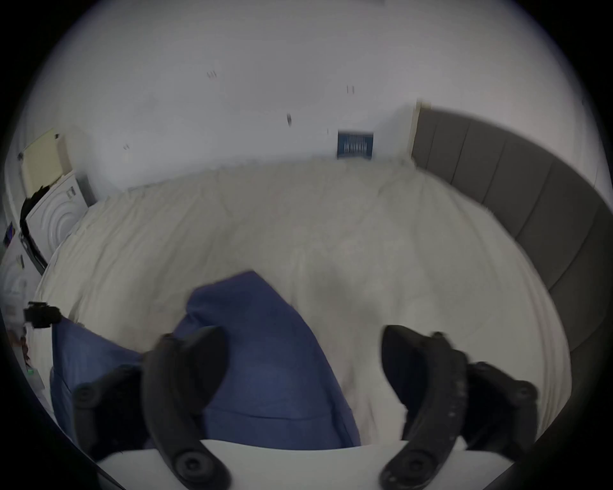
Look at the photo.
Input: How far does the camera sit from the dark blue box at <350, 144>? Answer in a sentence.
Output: The camera is separated from the dark blue box at <350, 144> by 30.1 inches.
